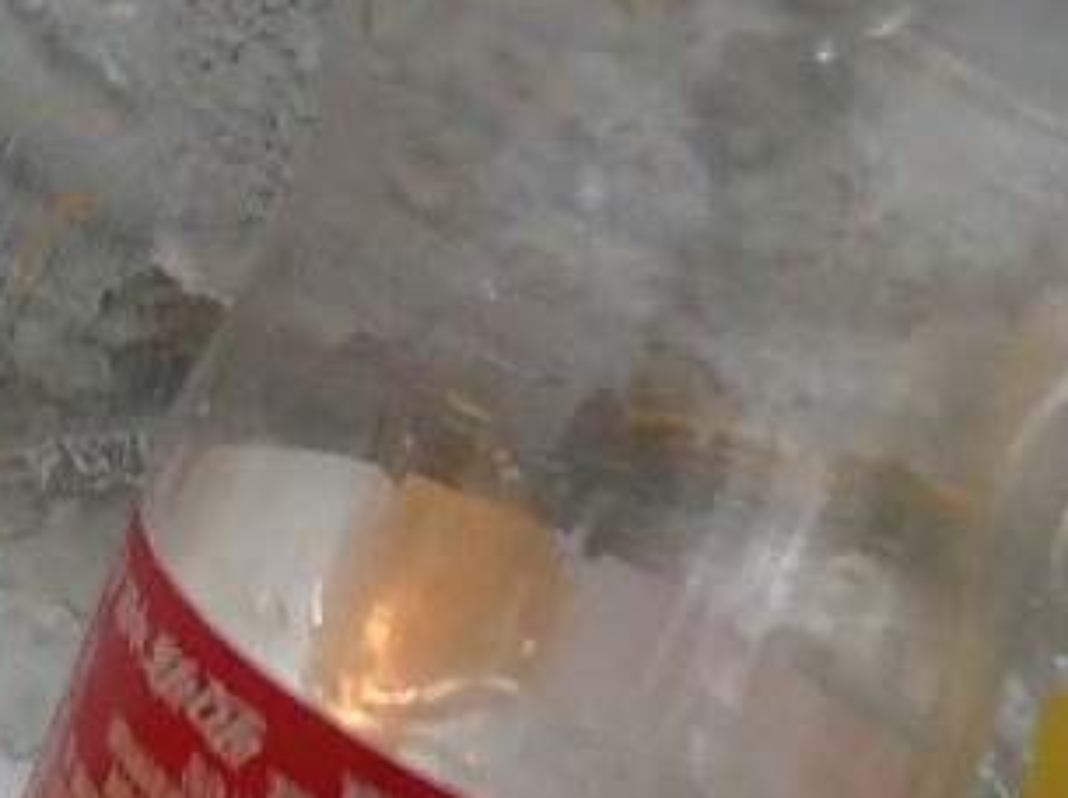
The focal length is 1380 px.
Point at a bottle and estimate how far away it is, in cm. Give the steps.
Pixel: (751, 222)
Edge pixels: (249, 276), (1030, 576)
Apparent size = sqrt((1030 - 249)**2 + (576 - 276)**2) = 837 px
True size ~ 8.3 cm
Distance from the camera = focal length * true size / apparent size = 1380 * 8.3 / 837 = 13.7 cm
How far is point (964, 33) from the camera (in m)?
0.128
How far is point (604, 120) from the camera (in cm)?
12.6
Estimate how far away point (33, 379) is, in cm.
12.9
